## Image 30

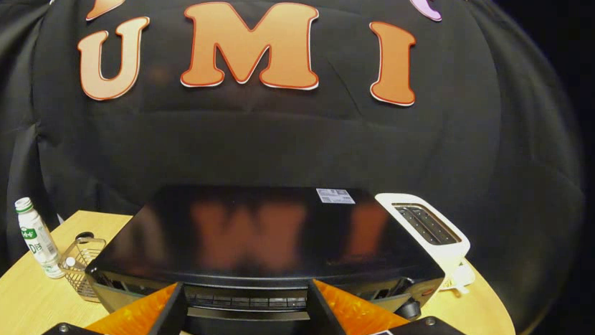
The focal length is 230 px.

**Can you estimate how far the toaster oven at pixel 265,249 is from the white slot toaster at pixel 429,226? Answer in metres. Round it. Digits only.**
0.28

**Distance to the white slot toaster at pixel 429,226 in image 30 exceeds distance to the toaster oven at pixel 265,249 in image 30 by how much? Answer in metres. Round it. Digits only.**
0.14

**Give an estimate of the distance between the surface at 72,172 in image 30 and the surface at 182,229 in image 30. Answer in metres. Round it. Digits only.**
0.75

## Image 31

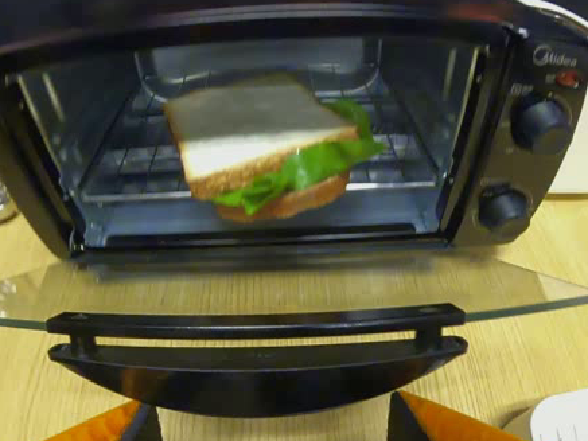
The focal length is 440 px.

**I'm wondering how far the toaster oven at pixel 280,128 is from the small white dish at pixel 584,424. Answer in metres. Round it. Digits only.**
0.25

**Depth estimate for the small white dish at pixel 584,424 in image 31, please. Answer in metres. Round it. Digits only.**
0.16

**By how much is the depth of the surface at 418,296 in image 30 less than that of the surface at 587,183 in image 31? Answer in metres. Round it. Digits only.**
0.17

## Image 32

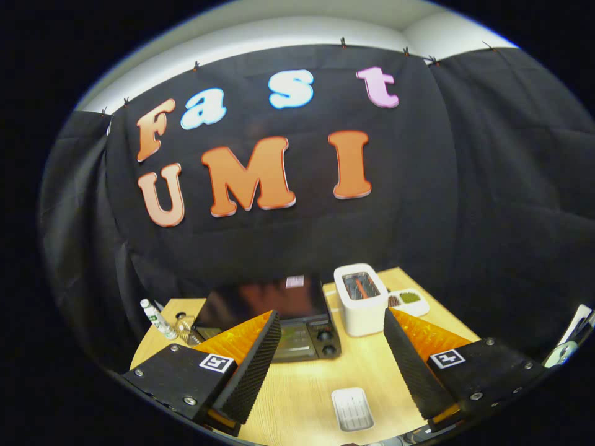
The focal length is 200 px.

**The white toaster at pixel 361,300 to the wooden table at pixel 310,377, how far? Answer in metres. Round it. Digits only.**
0.26

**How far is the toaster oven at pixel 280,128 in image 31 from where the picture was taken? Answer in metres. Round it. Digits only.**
0.24

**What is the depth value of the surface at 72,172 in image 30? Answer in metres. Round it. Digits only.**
0.54

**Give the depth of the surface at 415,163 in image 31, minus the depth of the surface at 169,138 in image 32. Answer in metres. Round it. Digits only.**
-0.42

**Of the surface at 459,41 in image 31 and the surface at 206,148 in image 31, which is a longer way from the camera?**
surface at 206,148 in image 31

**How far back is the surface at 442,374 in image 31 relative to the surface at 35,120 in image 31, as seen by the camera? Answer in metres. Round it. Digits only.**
0.03

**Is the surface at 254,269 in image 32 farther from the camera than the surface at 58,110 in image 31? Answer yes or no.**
yes

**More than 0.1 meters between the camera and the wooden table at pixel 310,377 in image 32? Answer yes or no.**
yes

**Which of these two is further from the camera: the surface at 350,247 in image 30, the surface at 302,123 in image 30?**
surface at 302,123 in image 30

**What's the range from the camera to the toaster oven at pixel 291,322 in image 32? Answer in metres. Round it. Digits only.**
0.34

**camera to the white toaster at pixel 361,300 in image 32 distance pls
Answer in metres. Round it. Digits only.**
0.42

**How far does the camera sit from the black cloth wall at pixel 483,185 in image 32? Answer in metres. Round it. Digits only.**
0.57

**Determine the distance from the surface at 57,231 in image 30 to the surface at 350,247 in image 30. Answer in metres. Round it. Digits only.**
0.65

